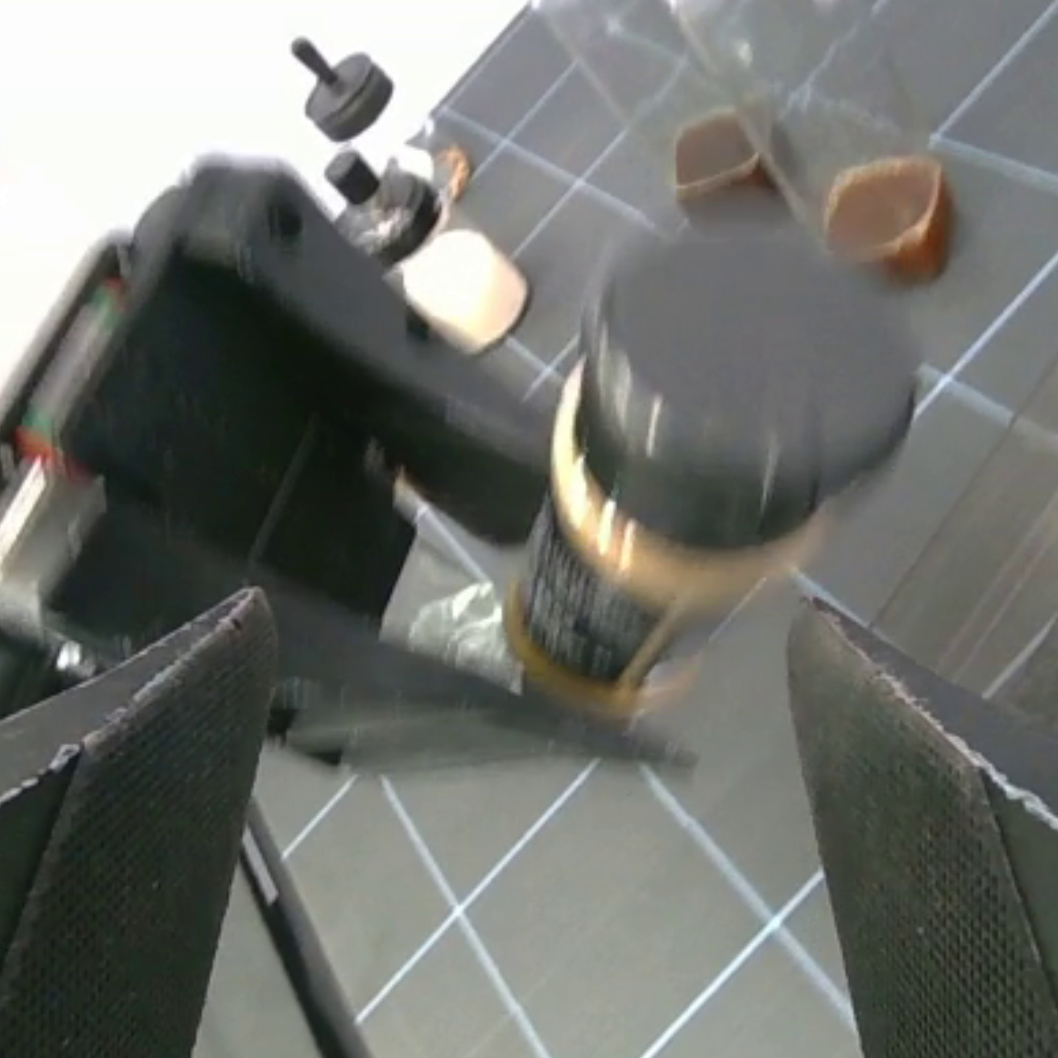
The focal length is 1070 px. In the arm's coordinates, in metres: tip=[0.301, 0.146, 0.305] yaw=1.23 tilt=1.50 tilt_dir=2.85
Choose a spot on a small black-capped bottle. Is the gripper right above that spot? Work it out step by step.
Small black-capped bottle: at (743, 383)
Spot straight below the gripper: (1010, 978)
Gap right in the picture ≈ 0.043 m, after correcting for the viewing angle (in raw pixels, the point is left of the landing spot)
Gap up in the picture ≈ 0.009 m
Picture right, in the arm's axes = (cos(yaw), sin(yaw)) = (cos(1.23), sin(1.23)) = (0.334, 0.942)
Picture up, in the arm's axes = (-sin(yaw), cos(yaw)) = (-0.942, 0.334)
Move = gap right × picture right + gap up × picture up = 0.043 × (0.334, 0.942) + 0.009 × (-0.942, 0.334) = (0.006, 0.044) m
Target = tip + move = (0.301, 0.146) + (0.006, 0.044) = (0.307, 0.190) m
Distance to move = √(0.006² + 0.044²) = 0.044 m
Lined up (within 0.02 m)? 0.044 ≥ 0.02, so no
